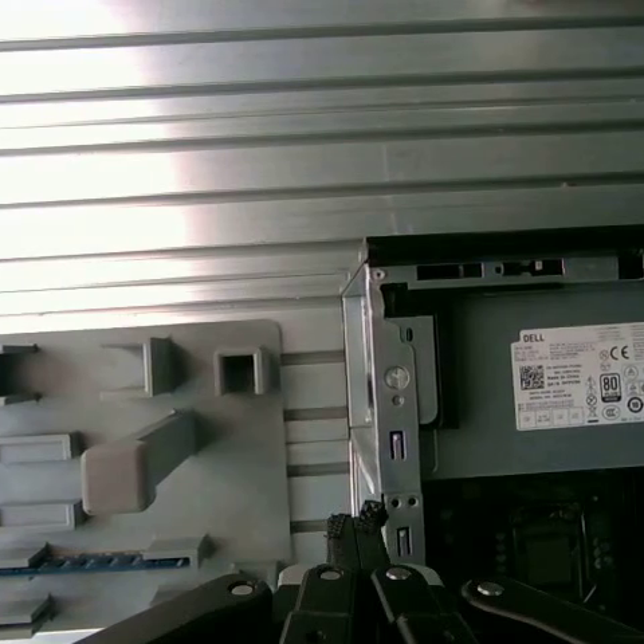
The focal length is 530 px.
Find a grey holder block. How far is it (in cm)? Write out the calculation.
Position in the image: (124, 470)
Endpoints: (128, 437), (154, 496)
Apparent size = √((154 - 128)² + (496 - 437)²) = 64 px
Real size ≈ 3.0 cm
Depth = focal length · real size / apparent size = 530 · 3.0 / 64 = 24.8 cm
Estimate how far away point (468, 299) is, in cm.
22.5
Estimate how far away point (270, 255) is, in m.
0.38
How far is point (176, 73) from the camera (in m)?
0.39
